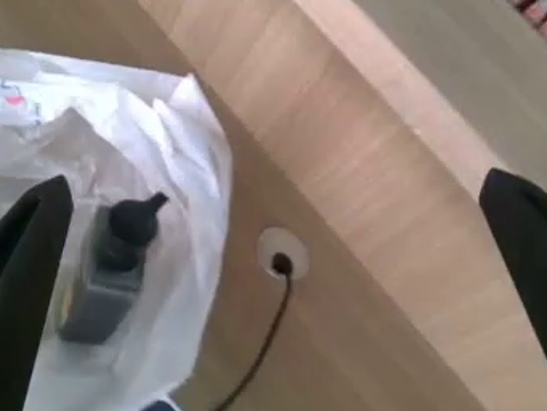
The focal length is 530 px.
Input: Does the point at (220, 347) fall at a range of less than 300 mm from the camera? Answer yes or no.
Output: no
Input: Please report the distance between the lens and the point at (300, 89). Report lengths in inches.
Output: 20.5 in
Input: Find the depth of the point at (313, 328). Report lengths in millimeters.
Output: 516 mm
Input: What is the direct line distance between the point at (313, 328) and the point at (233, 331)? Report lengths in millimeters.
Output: 89 mm
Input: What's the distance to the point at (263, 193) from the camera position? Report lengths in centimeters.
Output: 56.6 cm
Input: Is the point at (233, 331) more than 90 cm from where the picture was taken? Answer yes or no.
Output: no
